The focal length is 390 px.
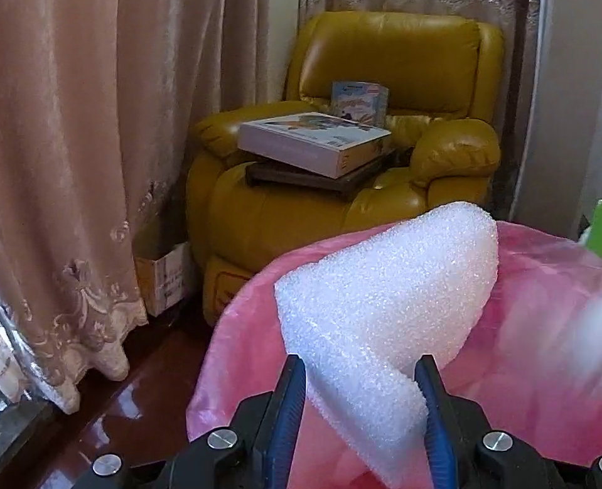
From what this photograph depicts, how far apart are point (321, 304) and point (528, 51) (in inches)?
66.46

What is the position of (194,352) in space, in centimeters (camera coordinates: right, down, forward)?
(-34.6, 33.5, 117.4)

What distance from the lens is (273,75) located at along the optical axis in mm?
1524

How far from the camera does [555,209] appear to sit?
137.2cm

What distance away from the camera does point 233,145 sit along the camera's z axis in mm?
1048

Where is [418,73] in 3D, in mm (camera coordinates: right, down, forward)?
(407, -637, 1279)

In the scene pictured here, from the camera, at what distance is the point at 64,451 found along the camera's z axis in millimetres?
819

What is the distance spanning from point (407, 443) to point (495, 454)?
1.39 inches

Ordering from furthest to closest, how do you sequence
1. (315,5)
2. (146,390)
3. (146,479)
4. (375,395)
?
(315,5) > (146,390) > (375,395) > (146,479)

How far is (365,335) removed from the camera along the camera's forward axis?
0.105 metres

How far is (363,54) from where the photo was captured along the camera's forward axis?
1.349 meters

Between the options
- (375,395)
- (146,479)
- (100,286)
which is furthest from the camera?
(100,286)

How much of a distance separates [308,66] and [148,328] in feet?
3.825

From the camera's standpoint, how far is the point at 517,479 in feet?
0.177

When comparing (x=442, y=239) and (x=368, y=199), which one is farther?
(x=368, y=199)

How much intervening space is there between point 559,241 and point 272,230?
2.638ft

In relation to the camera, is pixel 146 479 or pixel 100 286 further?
pixel 100 286

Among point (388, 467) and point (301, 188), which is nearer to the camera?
point (388, 467)

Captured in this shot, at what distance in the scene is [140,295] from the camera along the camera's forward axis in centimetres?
111.8

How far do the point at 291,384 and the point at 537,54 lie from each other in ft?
5.496

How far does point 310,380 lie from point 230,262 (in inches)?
39.65

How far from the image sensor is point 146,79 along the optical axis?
1.007 metres

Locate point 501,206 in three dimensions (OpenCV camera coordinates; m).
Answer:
(0.917, -0.191, 1.621)
